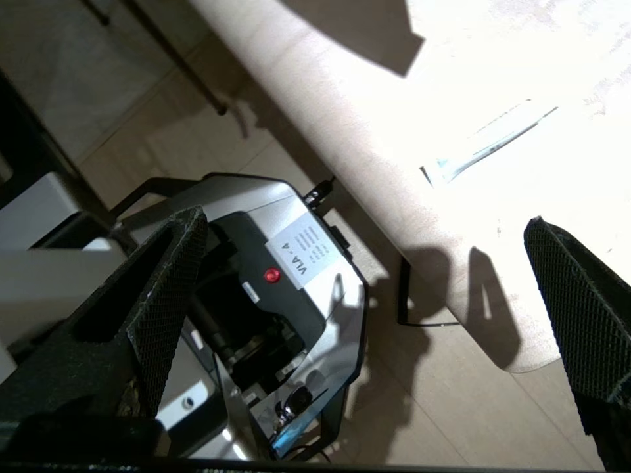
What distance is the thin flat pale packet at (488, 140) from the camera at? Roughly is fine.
8 in

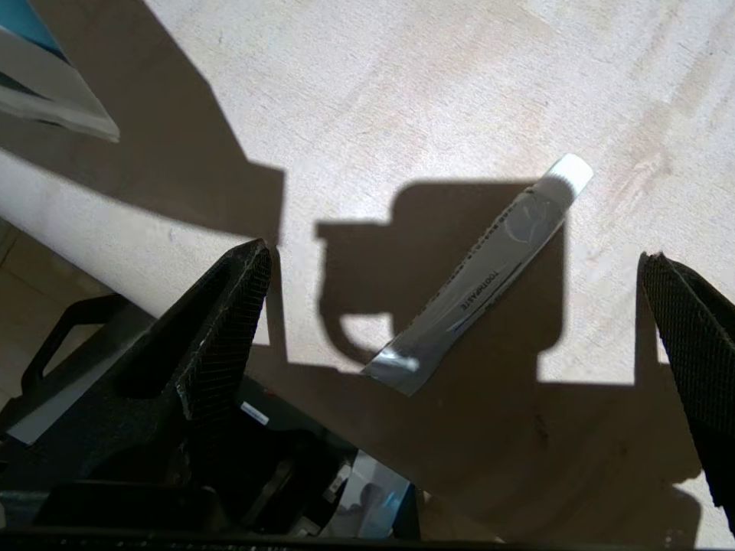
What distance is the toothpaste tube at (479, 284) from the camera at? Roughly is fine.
5 in

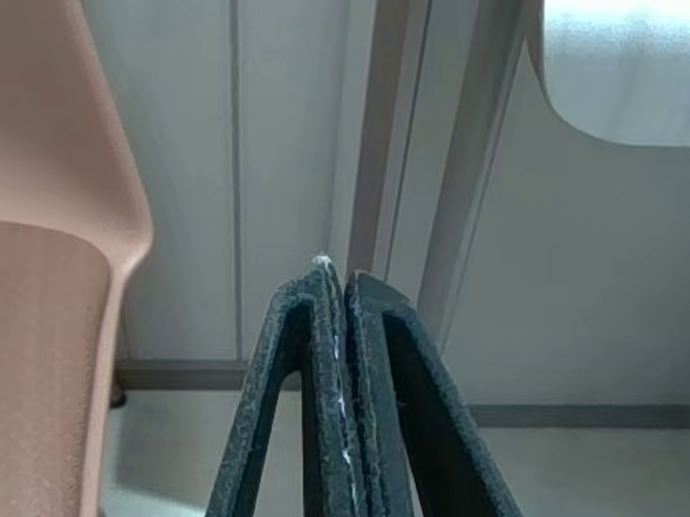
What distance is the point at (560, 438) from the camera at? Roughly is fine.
41 in

